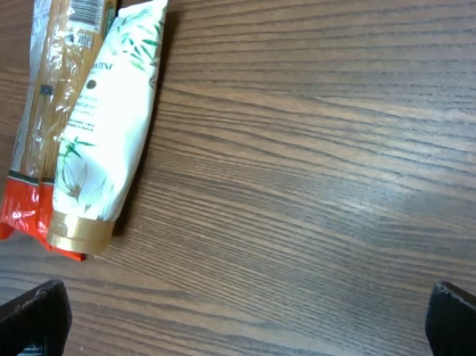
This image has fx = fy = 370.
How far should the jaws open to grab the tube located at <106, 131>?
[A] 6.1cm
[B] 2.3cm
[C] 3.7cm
[A] 6.1cm
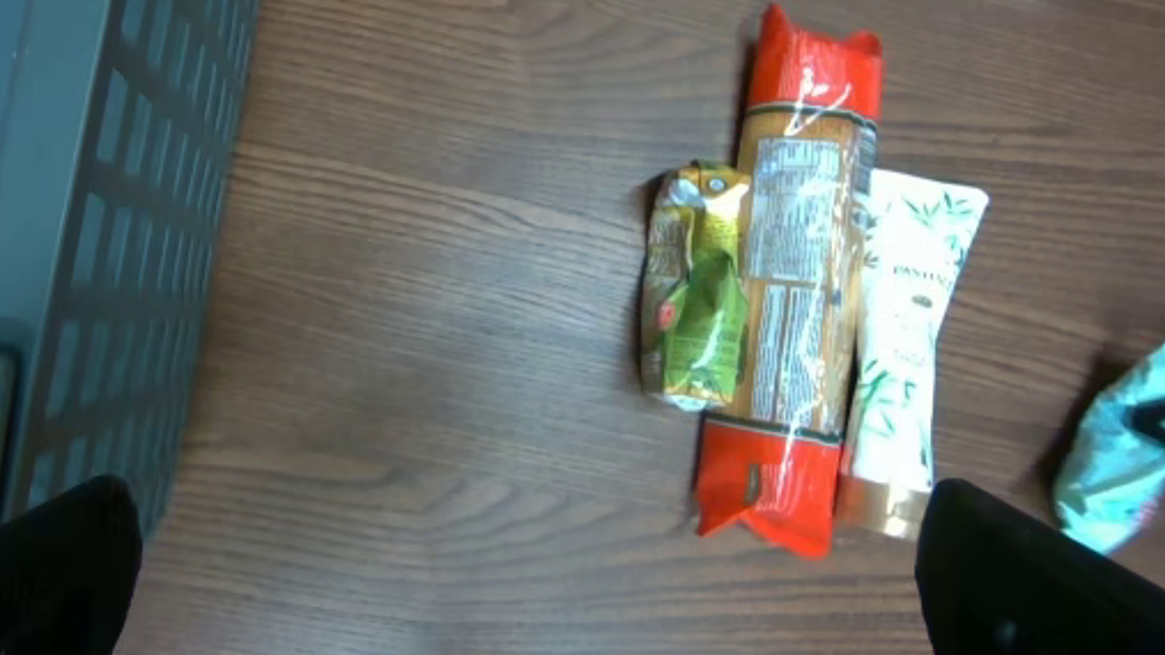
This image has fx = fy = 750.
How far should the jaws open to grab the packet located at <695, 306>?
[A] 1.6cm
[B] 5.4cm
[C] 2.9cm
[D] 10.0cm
[B] 5.4cm
